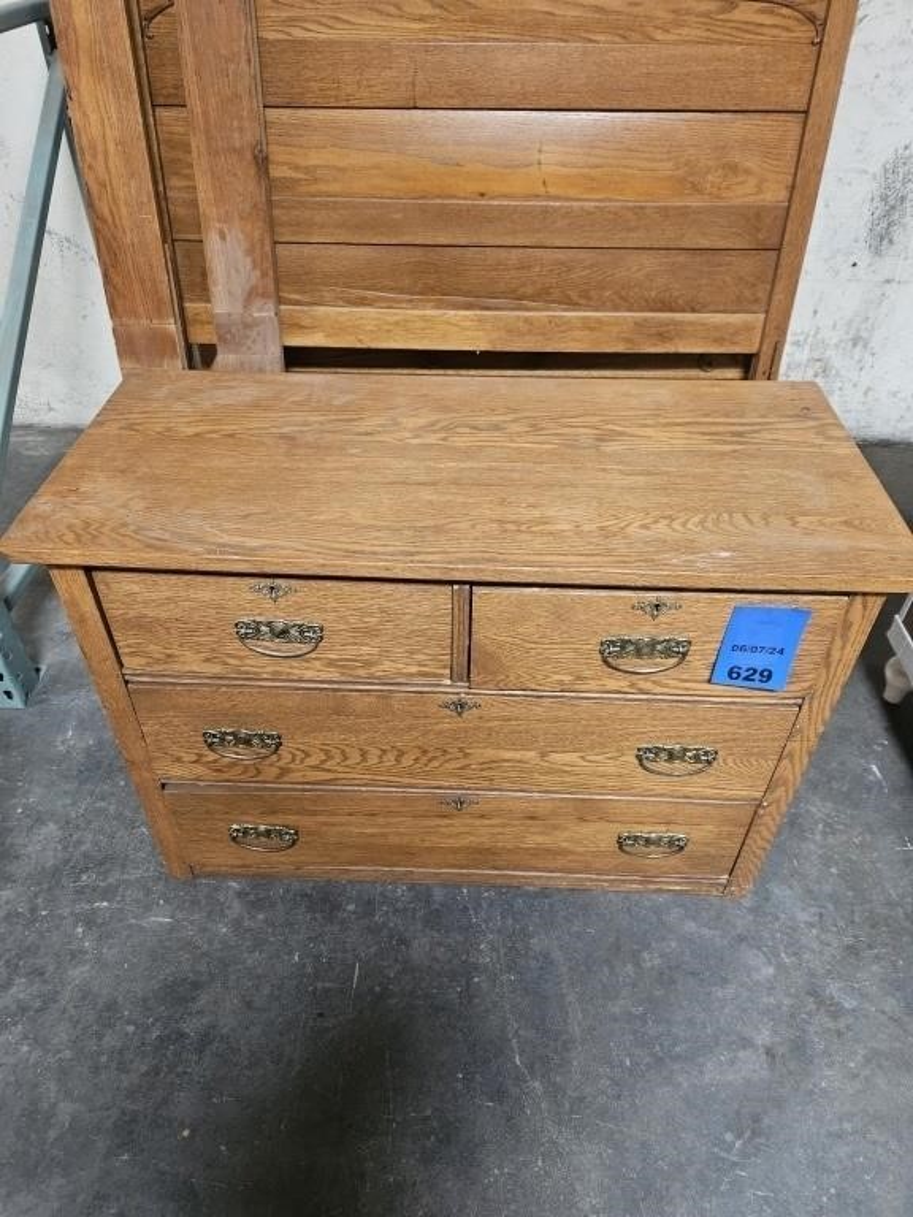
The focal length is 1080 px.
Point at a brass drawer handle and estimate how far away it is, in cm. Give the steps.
Pixel: (279, 637)
Endpoints: (235, 634), (322, 640)
Size in pixels = √((322 - 235)² + (640 - 634)²) = 87 px
Real size ≈ 11.2 cm
Depth = focal length · real size / size in pixels = 1080 · 11.2 / 87 = 139.0 cm
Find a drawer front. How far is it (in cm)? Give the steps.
Pixel: (460, 742)
Endpoints: (141, 723), (779, 751)
Size in pixels = √((779 - 141)² + (751 - 723)²) = 639 px
Real size ≈ 89.0 cm
Depth = focal length · real size / size in pixels = 1080 · 89.0 / 639 = 150.4 cm
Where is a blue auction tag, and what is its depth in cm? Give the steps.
Pixel: (760, 647)
Endpoints: (712, 683), (807, 609)
Size in pixels = √((807 - 712)² + (683 - 609)²) = 120 px
Real size ≈ 15.3 cm
Depth = focal length · real size / size in pixels = 1080 · 15.3 / 120 = 137.7 cm
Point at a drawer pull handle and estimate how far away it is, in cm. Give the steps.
Pixel: (644, 653)
Endpoints: (599, 653), (690, 650)
Size in pixels = √((690 - 599)² + (653 - 650)²) = 91 px
Real size ≈ 11.6 cm
Depth = focal length · real size / size in pixels = 1080 · 11.6 / 91 = 137.7 cm
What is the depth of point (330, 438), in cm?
149.2
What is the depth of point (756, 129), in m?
1.519
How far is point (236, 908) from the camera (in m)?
1.721
